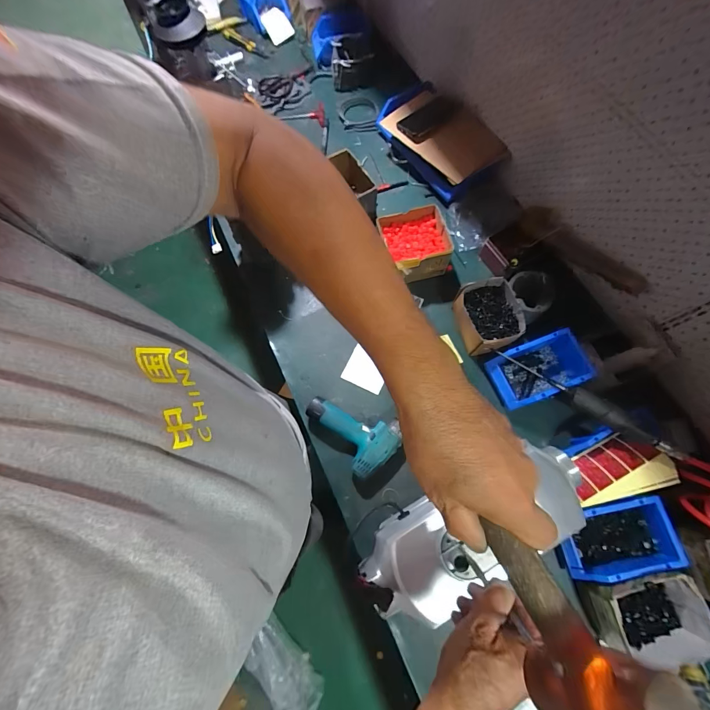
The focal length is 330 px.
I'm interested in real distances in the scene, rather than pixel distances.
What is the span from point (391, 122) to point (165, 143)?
90.8 centimetres

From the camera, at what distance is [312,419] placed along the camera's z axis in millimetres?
696

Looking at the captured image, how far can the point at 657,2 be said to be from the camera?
478mm

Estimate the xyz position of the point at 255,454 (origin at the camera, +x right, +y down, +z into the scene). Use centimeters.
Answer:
(-8.7, 8.7, 29.2)

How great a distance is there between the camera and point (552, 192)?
77.7cm

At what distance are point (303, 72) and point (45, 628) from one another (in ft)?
4.647

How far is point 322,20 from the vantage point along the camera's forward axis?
3.359 feet

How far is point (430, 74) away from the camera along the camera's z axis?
105.4cm

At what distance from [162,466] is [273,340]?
622 mm

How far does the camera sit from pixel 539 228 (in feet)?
2.457

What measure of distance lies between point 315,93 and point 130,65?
1064 millimetres

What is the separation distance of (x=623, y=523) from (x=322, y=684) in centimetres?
114.0

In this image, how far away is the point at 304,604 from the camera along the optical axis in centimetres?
128.0

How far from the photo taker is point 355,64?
0.982 meters

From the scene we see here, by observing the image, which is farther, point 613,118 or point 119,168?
point 613,118

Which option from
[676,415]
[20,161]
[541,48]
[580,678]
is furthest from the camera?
[676,415]

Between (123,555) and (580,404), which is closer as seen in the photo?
(123,555)

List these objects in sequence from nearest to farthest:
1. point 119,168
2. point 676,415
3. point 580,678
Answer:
1. point 119,168
2. point 580,678
3. point 676,415

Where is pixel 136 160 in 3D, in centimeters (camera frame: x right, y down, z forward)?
(-11.7, -10.4, 17.7)

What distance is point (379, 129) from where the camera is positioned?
972mm

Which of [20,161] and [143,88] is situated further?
[143,88]

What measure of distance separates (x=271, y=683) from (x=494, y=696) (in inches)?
49.01

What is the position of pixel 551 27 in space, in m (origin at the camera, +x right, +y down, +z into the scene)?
(0.375, -0.625, 0.634)
